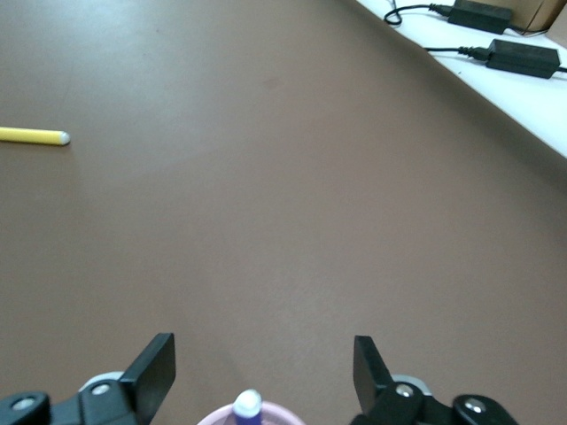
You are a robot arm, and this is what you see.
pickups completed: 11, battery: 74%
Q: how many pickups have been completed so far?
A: 11 pickups
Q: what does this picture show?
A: a robot gripper's view of a mostly empty brown surface, with a pink container at the bottom edge, a yellow stick on the left and black power adapters in the top right corner.
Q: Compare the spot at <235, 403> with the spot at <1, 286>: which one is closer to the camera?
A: Of the spot at <235, 403> and the spot at <1, 286>, the shallower in depth is the spot at <235, 403>.
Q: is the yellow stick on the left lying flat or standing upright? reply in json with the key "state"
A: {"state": "lying flat"}
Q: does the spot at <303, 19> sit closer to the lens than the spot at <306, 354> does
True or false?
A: False.
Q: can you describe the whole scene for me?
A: a mostly bare brown surface fills the view, with a yellow stick with a pale tip poking in from the left and two black power adapters with cables on a white surface at the top right. at the bottom, two black gripper fingers sit on either side of a pink round container holding something purple with a white tip.
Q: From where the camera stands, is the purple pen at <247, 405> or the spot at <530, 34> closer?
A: Between the purple pen at <247, 405> and the spot at <530, 34>, the one closer to the camera is the purple pen at <247, 405>.
